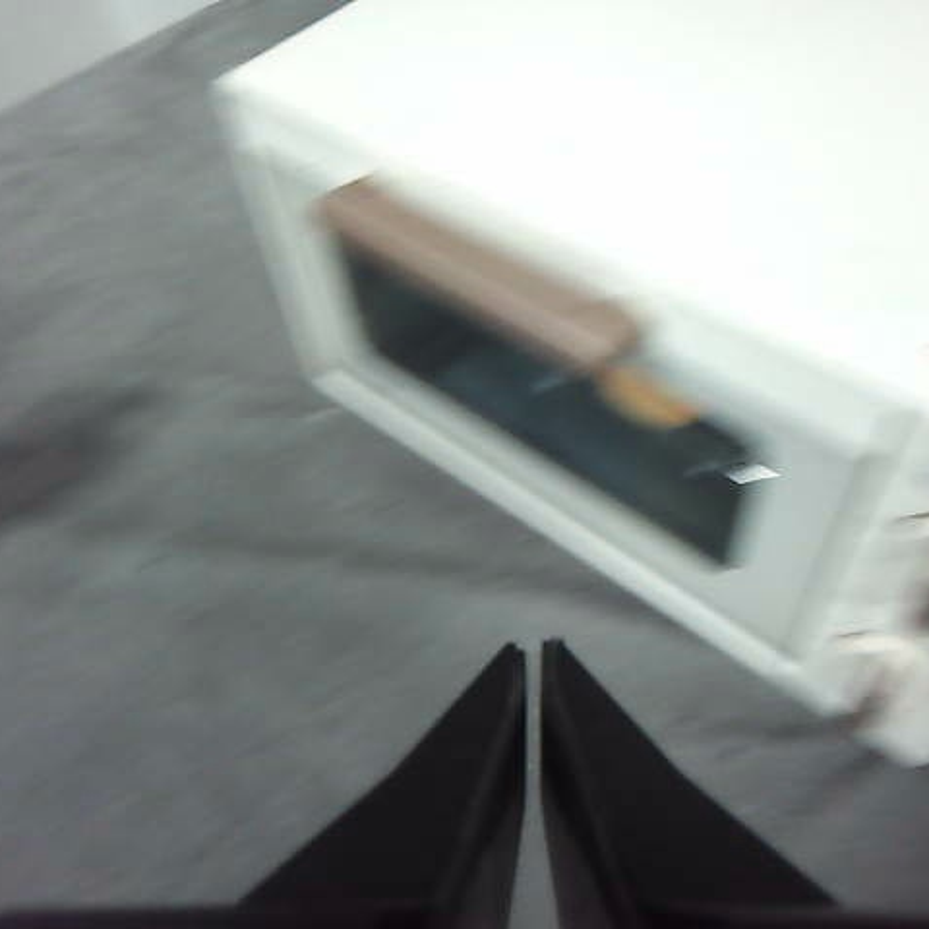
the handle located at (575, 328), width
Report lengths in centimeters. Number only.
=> 2.4
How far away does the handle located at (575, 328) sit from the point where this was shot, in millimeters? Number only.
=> 273
